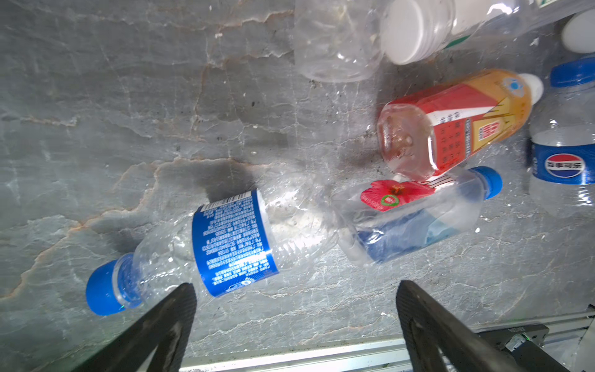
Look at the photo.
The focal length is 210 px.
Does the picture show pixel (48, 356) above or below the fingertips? below
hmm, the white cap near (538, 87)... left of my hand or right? right
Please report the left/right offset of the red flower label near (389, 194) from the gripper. right 7.3 cm
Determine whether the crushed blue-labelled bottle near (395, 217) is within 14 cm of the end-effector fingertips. yes
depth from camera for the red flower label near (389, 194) roughly 16.2 cm
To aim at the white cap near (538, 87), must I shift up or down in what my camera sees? up
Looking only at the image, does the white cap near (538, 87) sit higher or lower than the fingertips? higher
